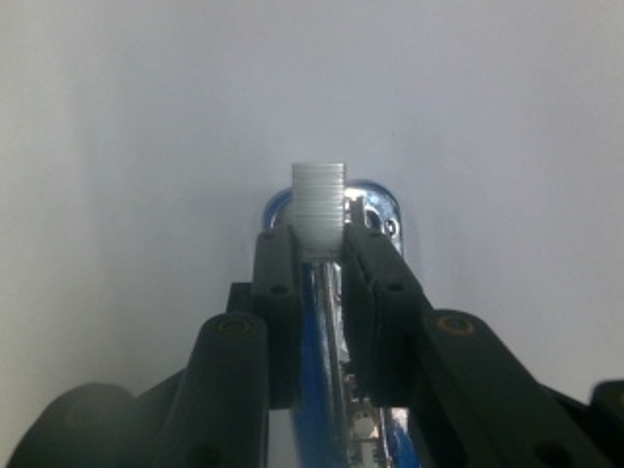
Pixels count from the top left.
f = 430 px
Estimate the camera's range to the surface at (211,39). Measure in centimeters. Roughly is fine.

About 18 cm from the camera.

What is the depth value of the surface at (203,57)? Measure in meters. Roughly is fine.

The depth is 0.18 m.

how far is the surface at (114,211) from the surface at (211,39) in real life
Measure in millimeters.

About 87 mm apart.

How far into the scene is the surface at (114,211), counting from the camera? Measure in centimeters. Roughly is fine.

It's roughly 18 cm from the lens.

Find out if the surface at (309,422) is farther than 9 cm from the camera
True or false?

true

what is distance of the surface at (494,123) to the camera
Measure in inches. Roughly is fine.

I'd say 8 in.

